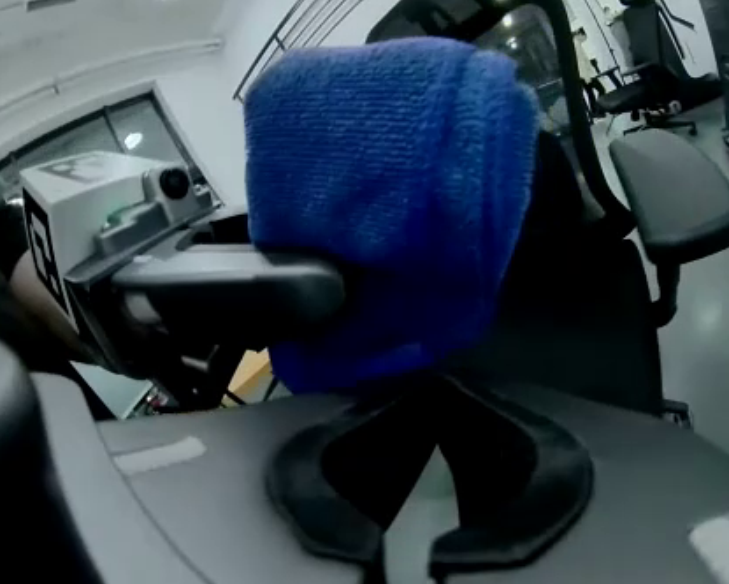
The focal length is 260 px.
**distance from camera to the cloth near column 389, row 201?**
8.4 cm or so.

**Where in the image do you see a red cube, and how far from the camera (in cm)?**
I don't see the red cube anywhere in the frame.

